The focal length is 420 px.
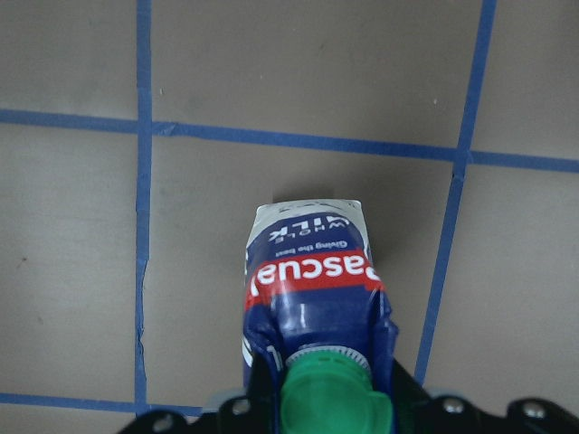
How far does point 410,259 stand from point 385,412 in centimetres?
22.0

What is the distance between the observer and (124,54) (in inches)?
11.61

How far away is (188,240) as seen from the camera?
0.329 metres

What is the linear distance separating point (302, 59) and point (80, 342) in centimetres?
29.0

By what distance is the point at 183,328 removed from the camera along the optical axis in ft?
1.141

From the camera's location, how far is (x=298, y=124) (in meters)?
0.309

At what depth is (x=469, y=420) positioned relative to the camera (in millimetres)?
107

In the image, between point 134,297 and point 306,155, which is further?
point 134,297

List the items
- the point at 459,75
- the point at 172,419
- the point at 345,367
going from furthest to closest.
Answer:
the point at 459,75 → the point at 345,367 → the point at 172,419

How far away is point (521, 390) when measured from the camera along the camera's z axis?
1.211ft

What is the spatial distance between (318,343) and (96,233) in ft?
0.826

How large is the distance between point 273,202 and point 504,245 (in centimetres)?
18.8

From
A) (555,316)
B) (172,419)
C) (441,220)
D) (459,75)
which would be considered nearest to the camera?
(172,419)

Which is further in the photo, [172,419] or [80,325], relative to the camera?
[80,325]

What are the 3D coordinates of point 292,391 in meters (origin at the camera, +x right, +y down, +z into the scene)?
(-0.001, 0.053, 0.124)

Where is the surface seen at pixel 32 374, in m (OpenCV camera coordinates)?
(-0.225, 0.137, 0.355)

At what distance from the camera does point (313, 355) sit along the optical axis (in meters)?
0.131

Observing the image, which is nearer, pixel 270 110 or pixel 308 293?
pixel 308 293

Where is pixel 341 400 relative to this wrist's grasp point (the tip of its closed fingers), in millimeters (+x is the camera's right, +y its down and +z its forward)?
(3, -5, -37)

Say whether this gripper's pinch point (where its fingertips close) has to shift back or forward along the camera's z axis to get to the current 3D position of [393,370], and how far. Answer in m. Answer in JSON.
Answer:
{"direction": "back", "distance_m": 0.025}

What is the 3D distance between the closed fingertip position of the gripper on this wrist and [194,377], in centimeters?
23.6

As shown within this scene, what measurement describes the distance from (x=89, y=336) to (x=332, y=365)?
293 millimetres

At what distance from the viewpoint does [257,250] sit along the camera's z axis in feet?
0.595

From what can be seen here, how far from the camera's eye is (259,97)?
0.997 ft

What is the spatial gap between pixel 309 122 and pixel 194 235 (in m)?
0.125

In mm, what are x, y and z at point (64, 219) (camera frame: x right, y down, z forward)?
(-178, 4, 323)

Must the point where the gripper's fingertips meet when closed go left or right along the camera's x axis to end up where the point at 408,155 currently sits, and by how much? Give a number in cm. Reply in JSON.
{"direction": "right", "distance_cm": 7.5}
